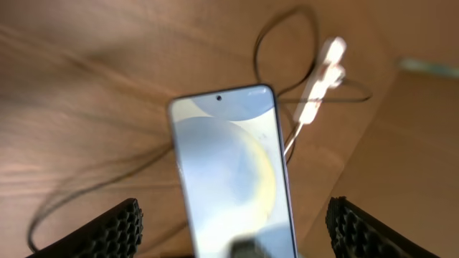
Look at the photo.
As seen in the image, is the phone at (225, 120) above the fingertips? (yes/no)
Yes
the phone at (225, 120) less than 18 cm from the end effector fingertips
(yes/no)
Yes
